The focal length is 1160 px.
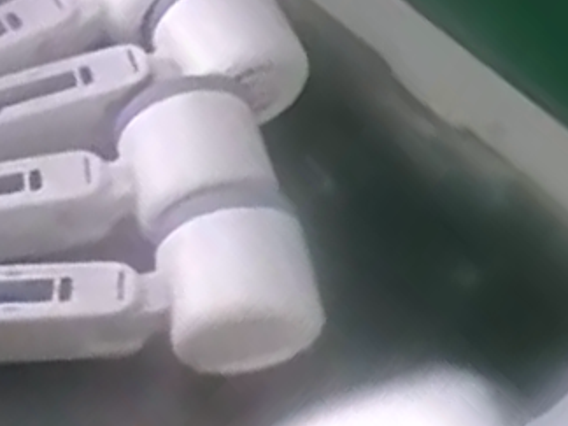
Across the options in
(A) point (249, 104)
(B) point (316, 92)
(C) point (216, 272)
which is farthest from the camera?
(B) point (316, 92)

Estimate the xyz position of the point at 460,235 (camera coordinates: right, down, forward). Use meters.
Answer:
(0.077, 0.010, 0.510)

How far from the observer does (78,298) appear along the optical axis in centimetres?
41.8

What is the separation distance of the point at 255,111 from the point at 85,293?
11.8cm

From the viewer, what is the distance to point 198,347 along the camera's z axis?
0.428 metres

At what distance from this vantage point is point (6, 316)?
0.415 m

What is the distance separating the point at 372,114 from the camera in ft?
1.710

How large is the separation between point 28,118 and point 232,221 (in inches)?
3.91

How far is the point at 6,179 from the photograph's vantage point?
0.440 m

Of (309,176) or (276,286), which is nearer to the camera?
(276,286)

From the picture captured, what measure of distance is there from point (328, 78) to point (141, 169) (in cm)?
12.4

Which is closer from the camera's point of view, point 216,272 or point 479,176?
point 216,272

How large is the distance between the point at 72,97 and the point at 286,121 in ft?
0.359

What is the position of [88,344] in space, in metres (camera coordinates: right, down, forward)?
(-0.073, 0.049, 0.433)

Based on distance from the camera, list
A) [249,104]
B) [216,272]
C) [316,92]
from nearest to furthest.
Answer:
[216,272] < [249,104] < [316,92]

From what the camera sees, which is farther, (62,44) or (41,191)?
(62,44)

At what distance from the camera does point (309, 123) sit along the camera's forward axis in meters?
0.538

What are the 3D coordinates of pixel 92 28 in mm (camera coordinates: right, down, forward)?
(-82, -79, 497)

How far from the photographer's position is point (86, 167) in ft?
1.456

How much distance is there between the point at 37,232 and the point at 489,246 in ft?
0.644

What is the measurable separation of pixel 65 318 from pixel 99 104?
0.100m

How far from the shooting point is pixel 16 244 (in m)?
0.442

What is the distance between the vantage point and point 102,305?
0.416 m
